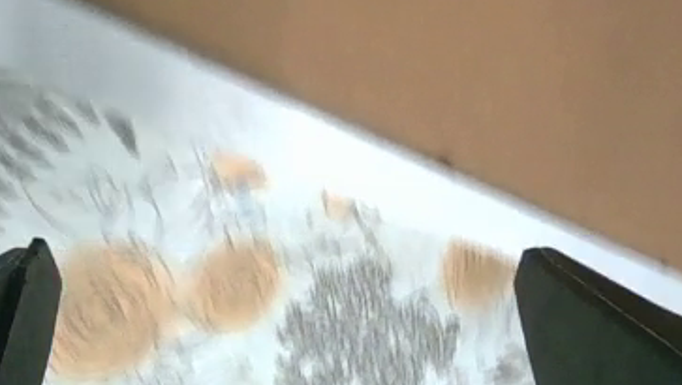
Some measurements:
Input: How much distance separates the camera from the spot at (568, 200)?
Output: Around 28.1 cm.
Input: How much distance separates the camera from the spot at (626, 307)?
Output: Around 11.0 cm.
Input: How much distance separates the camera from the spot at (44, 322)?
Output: Around 14.0 cm.
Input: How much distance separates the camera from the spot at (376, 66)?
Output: Around 22.2 cm.
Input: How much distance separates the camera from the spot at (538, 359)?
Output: Around 14.1 cm.
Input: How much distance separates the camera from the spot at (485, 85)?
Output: Around 23.8 cm.
